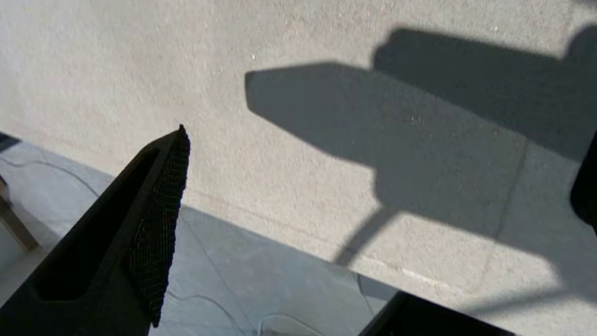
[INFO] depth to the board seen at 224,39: 13.6 centimetres
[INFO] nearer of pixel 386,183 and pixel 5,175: Pixel 386,183
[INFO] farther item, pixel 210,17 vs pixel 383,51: Pixel 210,17
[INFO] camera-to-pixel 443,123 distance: 11.3 centimetres
